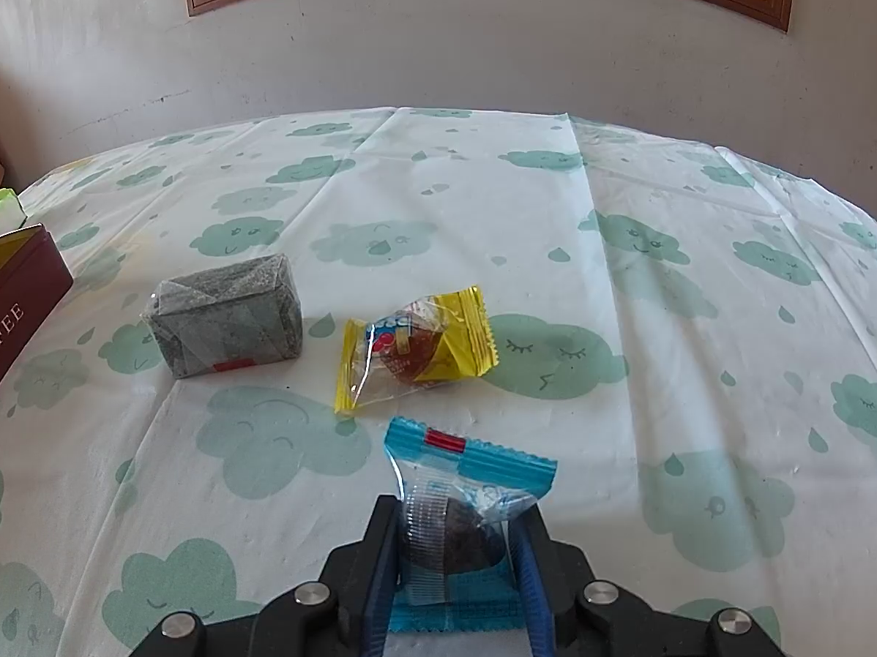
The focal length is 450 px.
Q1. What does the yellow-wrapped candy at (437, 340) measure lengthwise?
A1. ~5.8cm.

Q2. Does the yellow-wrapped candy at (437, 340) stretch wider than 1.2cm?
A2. Yes.

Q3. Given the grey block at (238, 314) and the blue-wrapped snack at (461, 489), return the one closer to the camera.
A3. The blue-wrapped snack.

